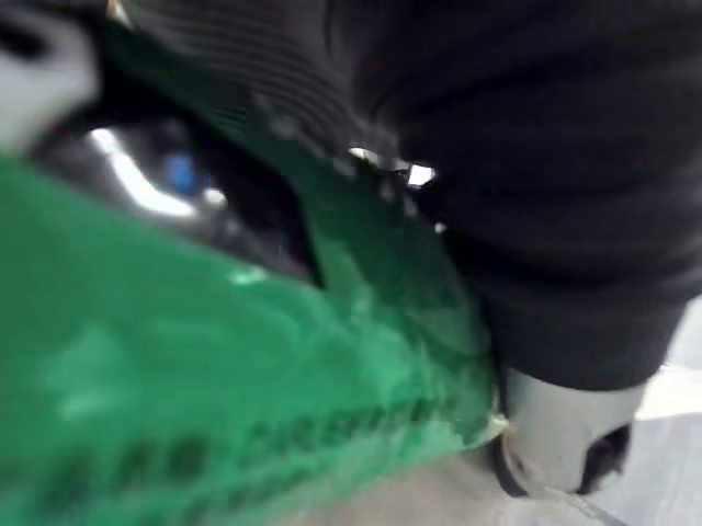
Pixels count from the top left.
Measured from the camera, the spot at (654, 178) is 7.1 centimeters away.
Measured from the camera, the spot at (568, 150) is 7.2 centimeters away.
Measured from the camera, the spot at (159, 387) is 4.2 centimeters away.
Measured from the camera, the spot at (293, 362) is 5.1 centimeters away.
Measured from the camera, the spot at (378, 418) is 6.6 centimeters away.
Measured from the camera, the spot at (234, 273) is 4.8 centimeters away.
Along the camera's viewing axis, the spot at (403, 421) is 7.2 centimeters out.
